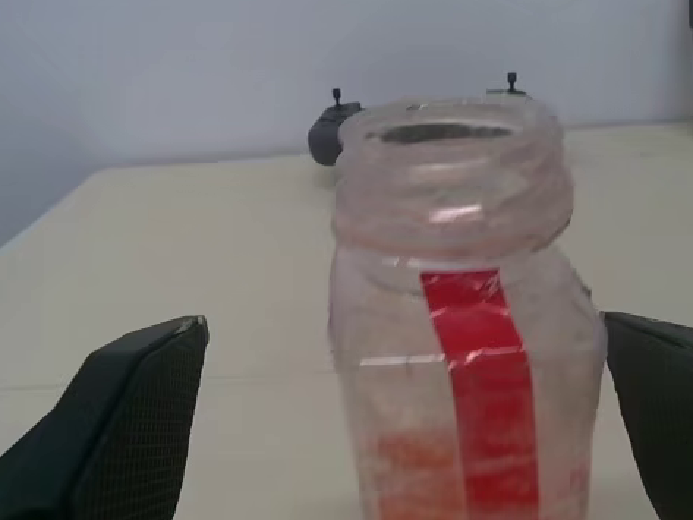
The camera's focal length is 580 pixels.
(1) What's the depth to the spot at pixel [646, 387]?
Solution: 8.3 centimeters
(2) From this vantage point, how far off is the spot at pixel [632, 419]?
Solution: 8.8 centimeters
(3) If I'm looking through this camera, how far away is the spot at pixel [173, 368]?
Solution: 8.5 centimeters
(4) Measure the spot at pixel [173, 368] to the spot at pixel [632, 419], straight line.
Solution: 7.1 centimeters
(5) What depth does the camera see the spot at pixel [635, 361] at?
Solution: 8.7 centimeters
